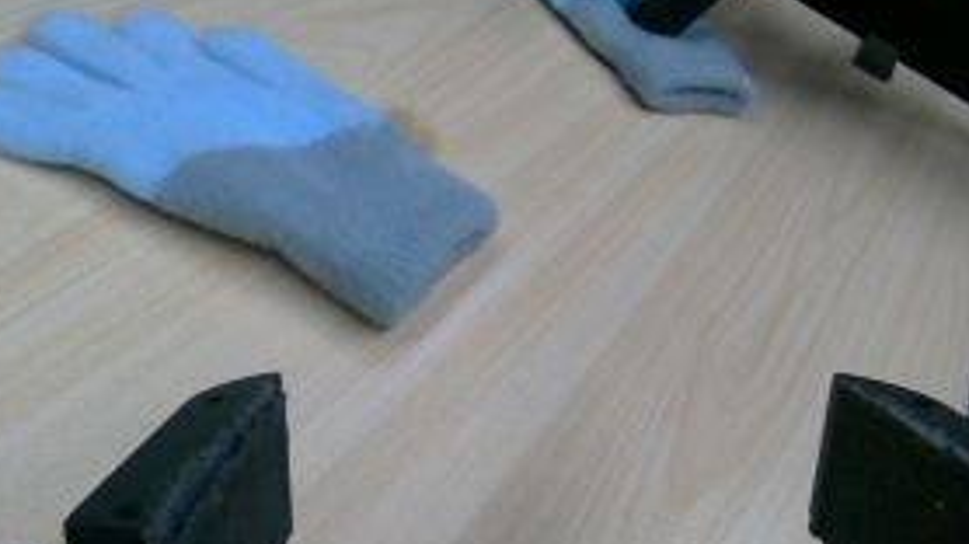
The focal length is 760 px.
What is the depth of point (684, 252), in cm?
24.7
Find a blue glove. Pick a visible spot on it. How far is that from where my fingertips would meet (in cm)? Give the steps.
Where the fingertips would meet: pixel (552, 423), depth ≈ 11.4 cm
Blue glove: pixel (221, 148), depth ≈ 19.0 cm
Forward = object depth − fingertip depth = 19.0 − 11.4 = 7.6 cm
Right of the fingertips ≈ -7.7 cm
Down from the fingertips ≈ -6.4 cm
Total distance = √(forward² + right² + down²) = √(7.6² + (-7.7)² + (-6.4)²) = 12.6 cm
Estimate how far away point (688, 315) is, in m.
0.228
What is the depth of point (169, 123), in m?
0.192
